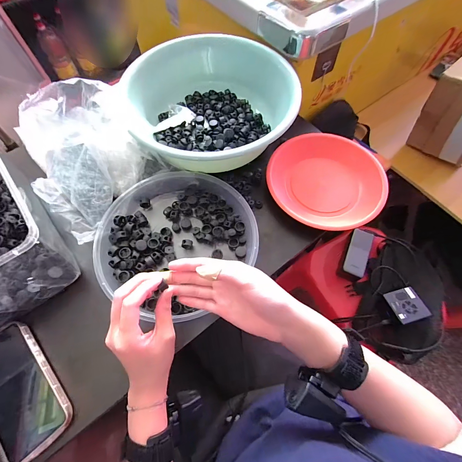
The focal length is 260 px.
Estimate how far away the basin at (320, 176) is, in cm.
44.9
